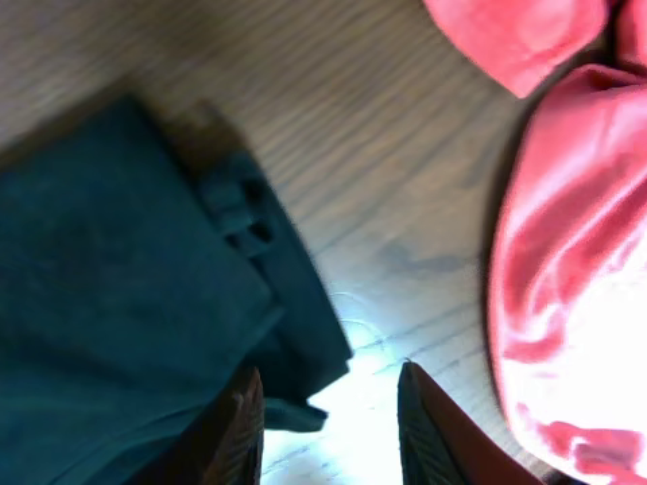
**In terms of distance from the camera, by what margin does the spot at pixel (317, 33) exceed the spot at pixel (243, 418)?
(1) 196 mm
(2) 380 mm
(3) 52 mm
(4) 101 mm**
(4)

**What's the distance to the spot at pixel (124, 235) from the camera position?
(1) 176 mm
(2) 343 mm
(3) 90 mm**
(1)

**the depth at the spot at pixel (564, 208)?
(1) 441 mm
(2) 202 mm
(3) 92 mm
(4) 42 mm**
(2)

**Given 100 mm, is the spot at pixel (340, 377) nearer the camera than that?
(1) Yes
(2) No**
(2)

